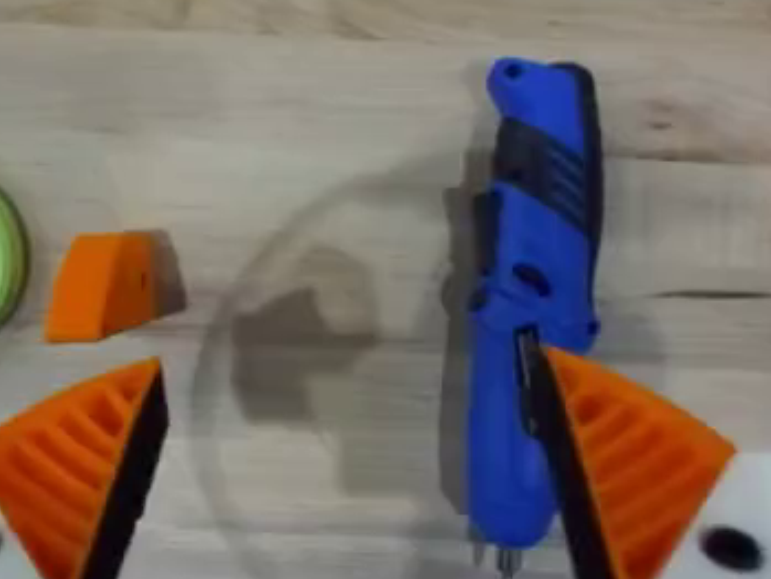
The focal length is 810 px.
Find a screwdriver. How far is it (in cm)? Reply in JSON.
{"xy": [542, 202], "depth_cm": 32.9}
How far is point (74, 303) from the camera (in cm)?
29.5
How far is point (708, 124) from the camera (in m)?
0.361
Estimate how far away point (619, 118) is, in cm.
36.1
